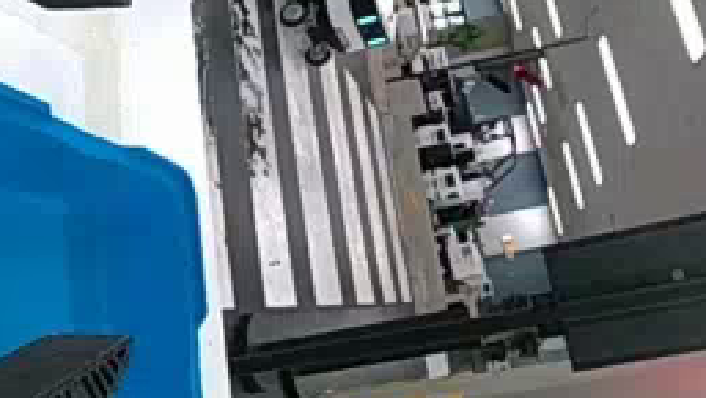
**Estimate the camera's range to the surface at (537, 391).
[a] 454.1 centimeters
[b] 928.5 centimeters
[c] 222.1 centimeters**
c

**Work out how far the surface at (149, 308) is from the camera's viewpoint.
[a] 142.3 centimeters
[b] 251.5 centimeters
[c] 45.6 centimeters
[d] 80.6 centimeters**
c

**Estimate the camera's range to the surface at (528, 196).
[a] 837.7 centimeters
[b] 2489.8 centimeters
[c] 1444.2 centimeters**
a

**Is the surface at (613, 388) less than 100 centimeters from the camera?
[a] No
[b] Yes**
a

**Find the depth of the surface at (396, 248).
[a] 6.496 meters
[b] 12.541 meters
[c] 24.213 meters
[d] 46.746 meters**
a

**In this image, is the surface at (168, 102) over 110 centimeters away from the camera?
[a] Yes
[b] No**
b

